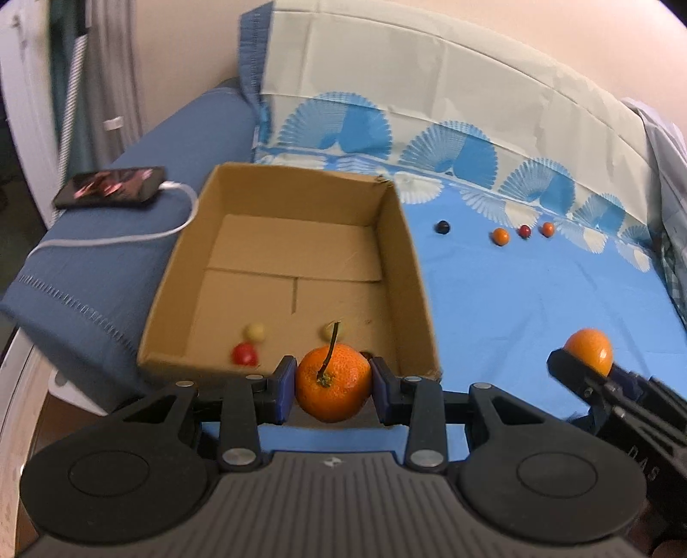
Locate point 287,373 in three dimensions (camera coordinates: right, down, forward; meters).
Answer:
(-0.018, 0.033, 0.118)

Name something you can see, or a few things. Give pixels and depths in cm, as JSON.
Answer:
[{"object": "phone", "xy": [112, 186], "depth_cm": 32.0}, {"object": "blue bed sheet", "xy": [537, 292], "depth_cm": 55.8}, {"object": "pale fruit", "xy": [256, 332], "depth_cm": 37.6}, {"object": "cardboard box", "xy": [404, 275], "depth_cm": 40.5}, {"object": "stemmed orange", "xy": [333, 384], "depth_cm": 12.5}, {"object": "red fruit", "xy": [245, 354], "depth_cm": 34.6}]

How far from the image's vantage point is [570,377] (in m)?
0.145

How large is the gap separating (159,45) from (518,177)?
1.152 meters

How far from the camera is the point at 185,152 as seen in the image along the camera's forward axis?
0.435 m

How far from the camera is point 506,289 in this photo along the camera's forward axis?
1.809ft

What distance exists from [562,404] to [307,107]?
79.1cm

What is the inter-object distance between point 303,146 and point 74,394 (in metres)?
0.829

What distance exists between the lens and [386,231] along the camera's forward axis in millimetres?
495

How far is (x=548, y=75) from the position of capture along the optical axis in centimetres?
55.2

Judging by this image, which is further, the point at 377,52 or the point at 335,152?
the point at 335,152

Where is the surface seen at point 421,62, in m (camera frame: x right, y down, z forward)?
(0.198, -0.517, 0.584)

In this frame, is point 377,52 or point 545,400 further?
point 377,52

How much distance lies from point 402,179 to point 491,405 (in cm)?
72.2

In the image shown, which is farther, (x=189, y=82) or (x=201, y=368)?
(x=189, y=82)

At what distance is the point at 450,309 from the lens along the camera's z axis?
0.504 meters

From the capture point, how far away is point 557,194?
74.8 centimetres

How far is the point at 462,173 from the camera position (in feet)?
2.462
